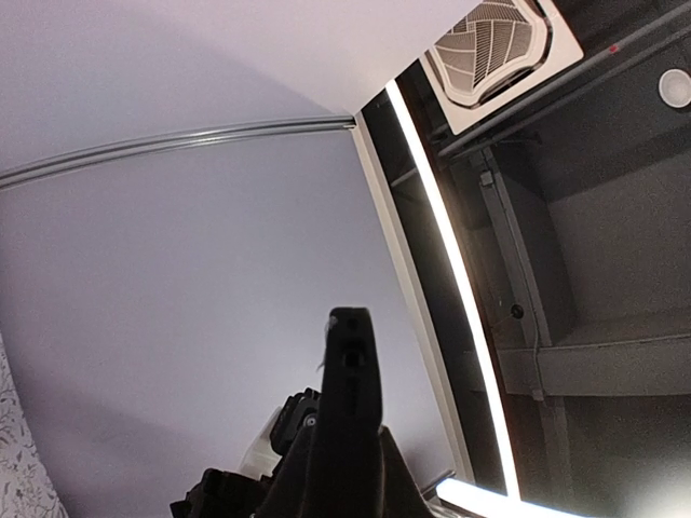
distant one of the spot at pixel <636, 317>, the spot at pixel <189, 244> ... The spot at pixel <636, 317>
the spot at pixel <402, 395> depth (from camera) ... 2.9 ft
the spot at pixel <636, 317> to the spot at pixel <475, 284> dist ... 3.9 ft
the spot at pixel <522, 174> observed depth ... 7.8 ft
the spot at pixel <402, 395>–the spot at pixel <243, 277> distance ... 1.6 ft
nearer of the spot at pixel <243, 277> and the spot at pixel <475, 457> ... The spot at pixel <243, 277>
